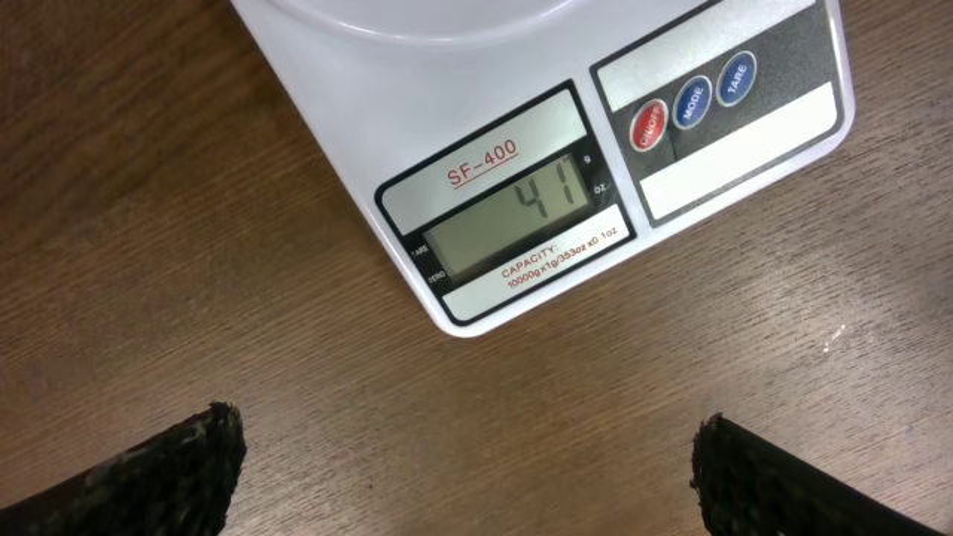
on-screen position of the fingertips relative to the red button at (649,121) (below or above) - below
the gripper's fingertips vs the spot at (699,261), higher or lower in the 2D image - lower
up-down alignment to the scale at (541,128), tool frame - 1.8 in up
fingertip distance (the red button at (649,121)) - 4.3 in
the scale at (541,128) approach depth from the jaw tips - 3.1 in
